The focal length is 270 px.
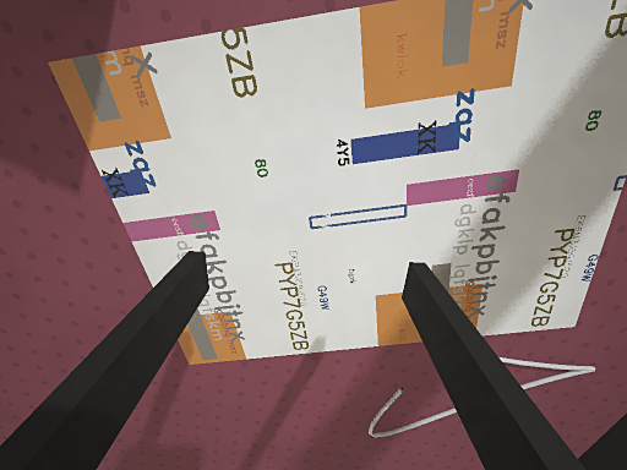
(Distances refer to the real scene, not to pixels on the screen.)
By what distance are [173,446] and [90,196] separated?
0.834 feet

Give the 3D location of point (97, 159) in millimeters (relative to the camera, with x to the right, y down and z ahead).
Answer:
(-121, -42, 149)

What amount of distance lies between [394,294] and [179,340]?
16.6 cm

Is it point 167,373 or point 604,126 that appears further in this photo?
point 167,373

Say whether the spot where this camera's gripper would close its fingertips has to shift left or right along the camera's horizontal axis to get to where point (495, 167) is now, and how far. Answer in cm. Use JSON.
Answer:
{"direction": "right", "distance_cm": 10.5}

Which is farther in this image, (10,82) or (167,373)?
(167,373)

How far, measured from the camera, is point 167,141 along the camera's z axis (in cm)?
14.5

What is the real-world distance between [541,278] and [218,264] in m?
0.218

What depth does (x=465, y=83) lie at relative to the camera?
0.133 metres

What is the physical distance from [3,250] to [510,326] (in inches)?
13.91

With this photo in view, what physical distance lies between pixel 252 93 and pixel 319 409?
25.3 cm

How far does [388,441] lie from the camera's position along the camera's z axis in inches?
10.15

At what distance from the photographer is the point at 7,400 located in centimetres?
23.6

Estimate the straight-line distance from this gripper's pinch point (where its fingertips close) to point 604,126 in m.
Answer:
0.175

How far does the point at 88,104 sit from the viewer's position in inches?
5.42

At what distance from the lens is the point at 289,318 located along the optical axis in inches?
7.70

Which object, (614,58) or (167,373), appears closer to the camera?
(614,58)

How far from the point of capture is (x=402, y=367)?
0.216 metres

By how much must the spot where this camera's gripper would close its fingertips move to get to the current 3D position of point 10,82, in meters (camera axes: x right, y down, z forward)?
(-0.149, -0.095, 0.012)

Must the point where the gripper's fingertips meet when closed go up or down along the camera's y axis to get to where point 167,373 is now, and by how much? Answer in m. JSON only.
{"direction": "down", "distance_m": 0.096}

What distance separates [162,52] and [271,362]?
213 millimetres

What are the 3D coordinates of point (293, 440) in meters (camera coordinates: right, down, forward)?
(-0.020, 0.198, 0.258)

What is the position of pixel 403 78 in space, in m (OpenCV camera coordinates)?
(0.045, -0.078, 0.132)

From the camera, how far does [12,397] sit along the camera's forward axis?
0.234 metres

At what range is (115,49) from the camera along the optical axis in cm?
12.8
